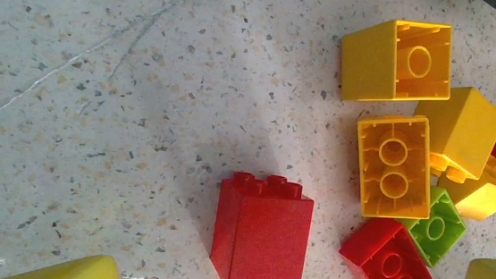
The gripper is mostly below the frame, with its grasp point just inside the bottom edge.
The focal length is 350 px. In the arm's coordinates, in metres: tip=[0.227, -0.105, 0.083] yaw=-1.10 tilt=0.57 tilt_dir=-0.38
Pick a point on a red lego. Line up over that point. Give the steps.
Red lego: pixel (263, 216)
Where the gripper would land: (242, 226)
Offset right in the image ≈ 0.009 m
Offset up in the image ≈ 0.004 m
Image right, in the arm's axes = (cos(yaw), sin(yaw)) = (cos(-1.10), sin(-1.10)) = (0.454, -0.891)
Image up, in the arm's axes = (-sin(yaw), cos(yaw)) = (0.891, 0.454)
Move = offset right × image right + offset up × image up = 0.009 × (0.454, -0.891) + 0.004 × (0.891, 0.454) = (0.008, -0.006) m
Target = tip + move = (0.227, -0.105) + (0.008, -0.006) = (0.235, -0.111) m
Length of the move = √(0.008² + (-0.006)²) = 0.010 m
Lined up to begin with (within 0.02 m)? 0.010 < 0.02, so yes
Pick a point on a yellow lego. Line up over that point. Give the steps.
Yellow lego: pixel (394, 60)
Where the gripper would land: (242, 226)
Offset right in the image ≈ 0.059 m
Offset up in the image ≈ 0.064 m
Image right, in the arm's axes = (cos(yaw), sin(yaw)) = (cos(-1.10), sin(-1.10)) = (0.454, -0.891)
Image up, in the arm's axes = (-sin(yaw), cos(yaw)) = (0.891, 0.454)
Move = offset right × image right + offset up × image up = 0.059 × (0.454, -0.891) + 0.064 × (0.891, 0.454) = (0.084, -0.024) m
Target = tip + move = (0.227, -0.105) + (0.084, -0.024) = (0.311, -0.129) m
Length of the move = √(0.084² + (-0.024)²) = 0.087 m
Lined up to begin with (within 0.02 m)? 0.087 ≥ 0.02, so no
